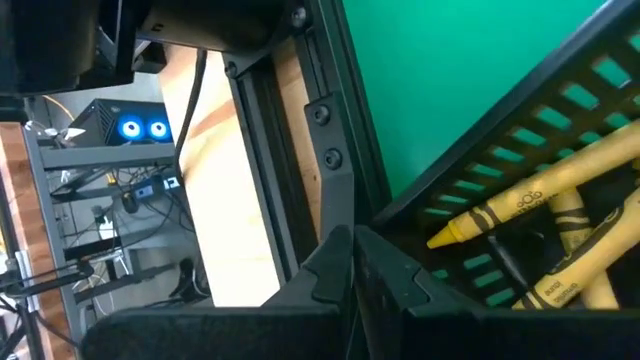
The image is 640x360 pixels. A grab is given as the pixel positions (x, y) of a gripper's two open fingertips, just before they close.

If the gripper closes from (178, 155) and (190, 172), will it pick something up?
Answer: No

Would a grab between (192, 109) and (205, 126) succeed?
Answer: Yes

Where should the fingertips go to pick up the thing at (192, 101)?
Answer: [[178, 108], [210, 152]]

